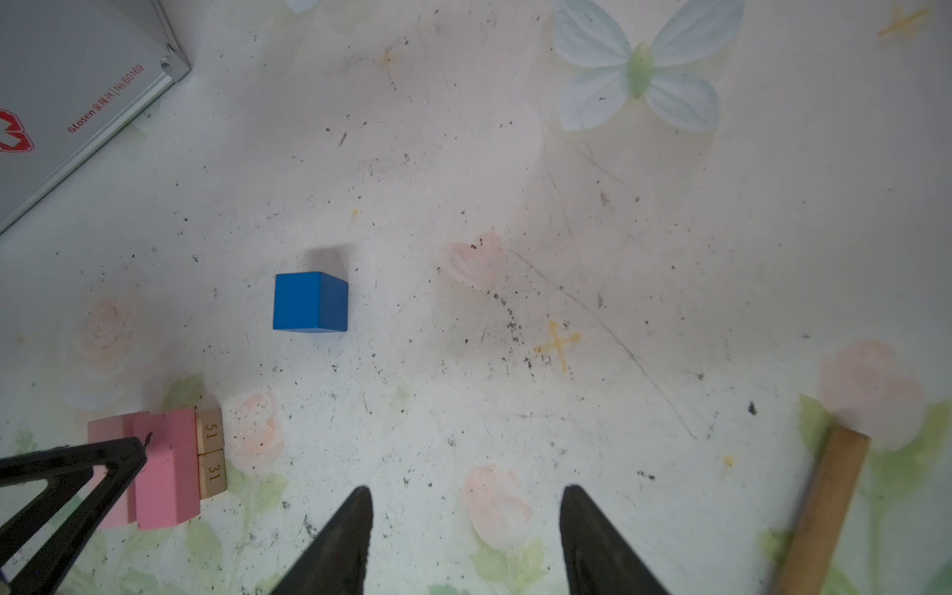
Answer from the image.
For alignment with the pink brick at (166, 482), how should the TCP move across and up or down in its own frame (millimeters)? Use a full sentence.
To center the pink brick at (166, 482) on the tool axis, the gripper moves 171 mm to the left and 78 mm down.
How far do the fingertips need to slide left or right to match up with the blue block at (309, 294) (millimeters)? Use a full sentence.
With respect to the gripper tips, the lateral displacement of the blue block at (309, 294) is 85 mm to the left.
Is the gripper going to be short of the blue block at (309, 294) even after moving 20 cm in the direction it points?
Nope
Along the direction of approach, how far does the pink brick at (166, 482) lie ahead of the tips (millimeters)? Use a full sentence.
Measured along the approach axis, the fingertips are short of the pink brick at (166, 482) by 71 mm.
